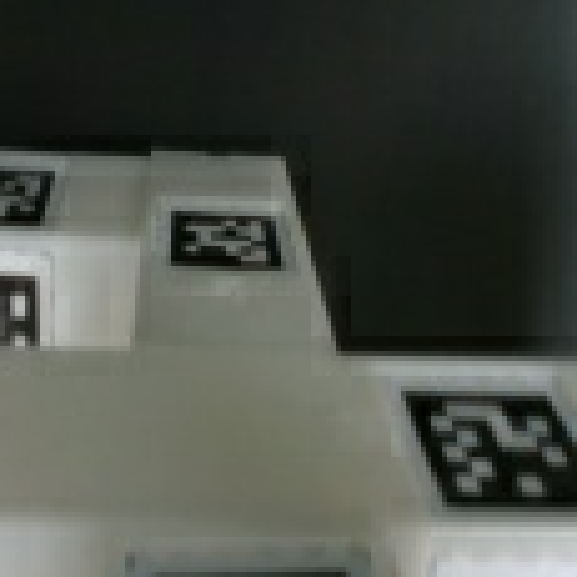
Measure how far point <368, 378> and point <529, 348> are from each other. I need it in cm. Roughly is fine.

11 cm

Compute the depth of point <368, 378> in camera coordinates. I need it in cm. Roughly is fine.

10 cm

Okay, point <529, 348> versus point <32, 549>: which one's closer to the camera?

Point <32, 549>

